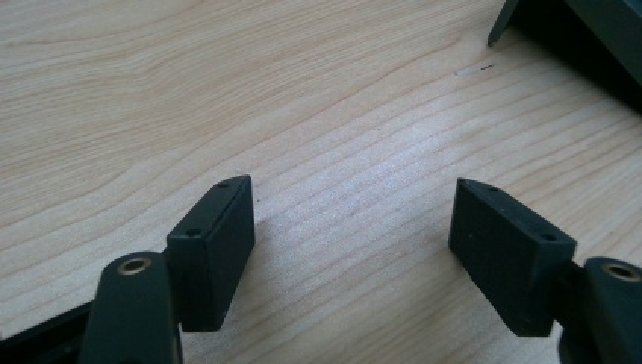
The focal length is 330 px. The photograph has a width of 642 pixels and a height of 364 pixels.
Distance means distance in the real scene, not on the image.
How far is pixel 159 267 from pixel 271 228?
5.2cm

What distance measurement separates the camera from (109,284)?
0.188 ft

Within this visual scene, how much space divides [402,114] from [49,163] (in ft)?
0.449

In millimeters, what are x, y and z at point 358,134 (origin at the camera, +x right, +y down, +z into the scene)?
(14, -19, 130)

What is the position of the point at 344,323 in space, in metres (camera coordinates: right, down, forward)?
(0.007, 0.042, 0.097)

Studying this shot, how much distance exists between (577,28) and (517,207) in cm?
14.4

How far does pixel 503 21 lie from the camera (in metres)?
0.145

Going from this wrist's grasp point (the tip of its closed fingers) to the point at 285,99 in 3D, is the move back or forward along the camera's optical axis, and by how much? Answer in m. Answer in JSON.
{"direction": "forward", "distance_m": 0.025}

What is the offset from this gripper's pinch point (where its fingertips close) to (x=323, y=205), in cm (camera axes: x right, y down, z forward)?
(-0.9, 0.1, 0.1)

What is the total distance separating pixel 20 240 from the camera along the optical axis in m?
0.108

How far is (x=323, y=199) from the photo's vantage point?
116mm

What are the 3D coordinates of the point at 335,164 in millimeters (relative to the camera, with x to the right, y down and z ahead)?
(5, -7, 123)

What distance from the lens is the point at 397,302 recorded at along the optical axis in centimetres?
9.9

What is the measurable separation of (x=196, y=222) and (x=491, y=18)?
0.172 metres

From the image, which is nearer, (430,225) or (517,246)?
(517,246)

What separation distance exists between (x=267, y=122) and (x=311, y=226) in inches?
1.90

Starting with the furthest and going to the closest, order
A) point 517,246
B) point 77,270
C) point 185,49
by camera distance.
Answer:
point 185,49
point 77,270
point 517,246

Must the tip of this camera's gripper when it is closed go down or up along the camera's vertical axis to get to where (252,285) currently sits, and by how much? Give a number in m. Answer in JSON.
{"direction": "down", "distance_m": 0.025}

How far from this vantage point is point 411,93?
140 millimetres

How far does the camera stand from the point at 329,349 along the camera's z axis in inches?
3.68

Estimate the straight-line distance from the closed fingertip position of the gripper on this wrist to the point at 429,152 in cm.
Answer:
3.9

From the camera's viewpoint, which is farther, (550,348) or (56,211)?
(56,211)

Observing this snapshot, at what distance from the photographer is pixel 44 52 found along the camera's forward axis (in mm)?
150

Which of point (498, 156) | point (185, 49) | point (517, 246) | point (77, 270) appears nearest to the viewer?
point (517, 246)

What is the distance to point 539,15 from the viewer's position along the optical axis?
6.51 inches

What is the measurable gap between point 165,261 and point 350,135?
85 mm
